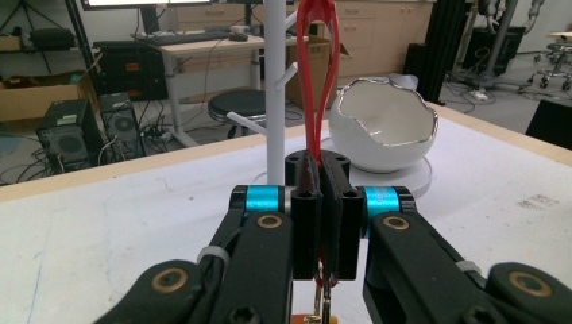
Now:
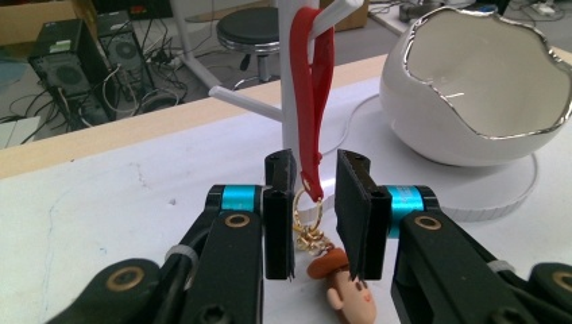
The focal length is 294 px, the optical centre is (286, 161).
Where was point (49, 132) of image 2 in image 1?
hidden
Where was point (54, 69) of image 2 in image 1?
[57, 139]
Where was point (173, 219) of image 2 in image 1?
[192, 207]
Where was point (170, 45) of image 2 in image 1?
[162, 122]
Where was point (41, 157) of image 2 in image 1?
[88, 178]
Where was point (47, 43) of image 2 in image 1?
[55, 117]
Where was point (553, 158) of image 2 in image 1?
[446, 171]
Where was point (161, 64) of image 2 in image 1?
[153, 137]
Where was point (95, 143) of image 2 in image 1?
[127, 170]
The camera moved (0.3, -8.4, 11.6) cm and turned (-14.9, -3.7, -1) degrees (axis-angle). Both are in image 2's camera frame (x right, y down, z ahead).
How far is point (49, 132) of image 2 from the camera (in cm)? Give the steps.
In image 1: hidden, so can't triangulate
Estimated depth ≈ 121.2 cm
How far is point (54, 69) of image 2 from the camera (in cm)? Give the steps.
In image 1: (57, 139)
Lens distortion: small
Corrected for the turn = (57, 139) rotated by (14.9, 3.7, 1) degrees = (76, 58)
Disparity in x = 76 - 54 = 22 px
Pixels from centre = 76 - 286 = -210 px
Depth = (focal length · move right - pixels from centre · move ahead) / disparity = (294 · 0.3 - (-210) · 11.6) / 22 = (88.2 - (-2436)) / 22 = 2524.2 / 22 = 114.7 cm
